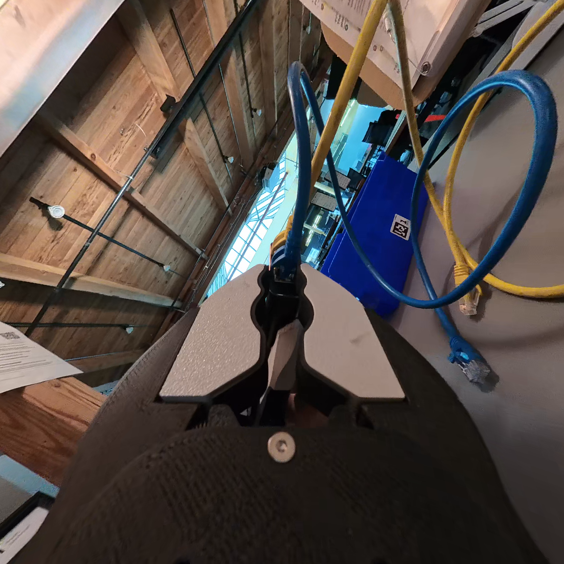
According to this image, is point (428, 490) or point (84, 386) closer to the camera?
point (428, 490)

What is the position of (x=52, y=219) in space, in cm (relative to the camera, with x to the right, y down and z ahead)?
(-236.3, -64.0, 243.8)

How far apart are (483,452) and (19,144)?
3154mm

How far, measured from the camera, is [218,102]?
394.6cm

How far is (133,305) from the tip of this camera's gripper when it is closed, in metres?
4.87

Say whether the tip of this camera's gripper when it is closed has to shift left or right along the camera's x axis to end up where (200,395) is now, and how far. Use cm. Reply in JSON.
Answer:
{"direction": "left", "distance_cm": 2.2}

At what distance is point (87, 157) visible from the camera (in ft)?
7.26

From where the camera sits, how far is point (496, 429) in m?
0.12

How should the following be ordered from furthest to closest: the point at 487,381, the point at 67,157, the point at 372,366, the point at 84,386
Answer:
1. the point at 67,157
2. the point at 84,386
3. the point at 487,381
4. the point at 372,366

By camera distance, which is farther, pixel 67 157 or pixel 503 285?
pixel 67 157

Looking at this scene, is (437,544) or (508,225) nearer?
(437,544)

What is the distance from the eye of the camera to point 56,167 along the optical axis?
7.419 feet

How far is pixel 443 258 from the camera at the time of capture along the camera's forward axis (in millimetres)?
258

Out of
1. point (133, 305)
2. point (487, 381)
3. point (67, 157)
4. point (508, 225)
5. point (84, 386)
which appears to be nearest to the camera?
point (508, 225)

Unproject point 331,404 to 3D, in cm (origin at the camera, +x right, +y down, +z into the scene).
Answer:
(1.4, 3.6, 6.9)

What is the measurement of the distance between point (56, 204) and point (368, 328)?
337.3 cm

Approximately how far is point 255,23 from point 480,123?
540.8 cm

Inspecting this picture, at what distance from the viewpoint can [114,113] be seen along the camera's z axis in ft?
8.29

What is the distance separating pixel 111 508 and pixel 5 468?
408.3 cm

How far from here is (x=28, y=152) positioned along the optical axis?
2.03m

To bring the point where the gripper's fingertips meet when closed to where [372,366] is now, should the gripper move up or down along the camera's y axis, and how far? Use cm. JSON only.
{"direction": "down", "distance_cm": 3.4}

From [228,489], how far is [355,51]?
174 mm

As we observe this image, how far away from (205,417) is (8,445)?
1.07 m

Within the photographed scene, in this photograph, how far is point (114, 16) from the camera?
2166mm

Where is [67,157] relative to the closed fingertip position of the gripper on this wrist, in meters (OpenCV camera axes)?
(-2.089, -1.208, 2.158)

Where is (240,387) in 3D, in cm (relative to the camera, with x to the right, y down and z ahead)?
(-1.2, 3.0, 6.8)

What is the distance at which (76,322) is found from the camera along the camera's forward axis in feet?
10.69
